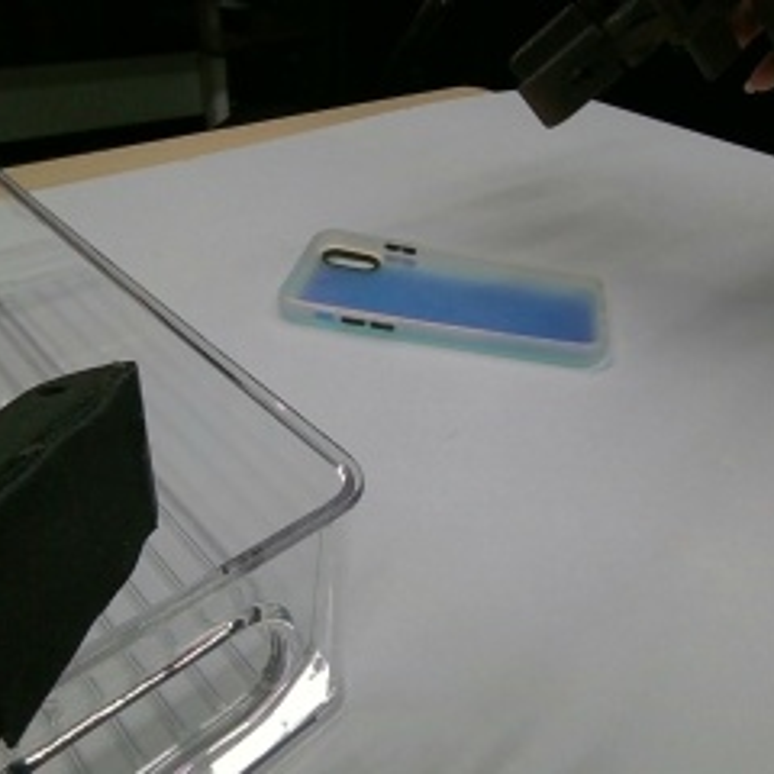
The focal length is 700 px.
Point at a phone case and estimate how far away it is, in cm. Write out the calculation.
Position in the image: (449, 298)
Edges: (291, 272), (606, 325)
Size in the image = sqrt((606 - 291)^2 + (325 - 272)^2) = 319 px
True size: about 15.3 cm
Depth = focal length * true size / size in the image = 700 * 15.3 / 319 = 33.6 cm
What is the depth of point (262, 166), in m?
0.454
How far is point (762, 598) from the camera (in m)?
0.212
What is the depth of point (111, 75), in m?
1.570
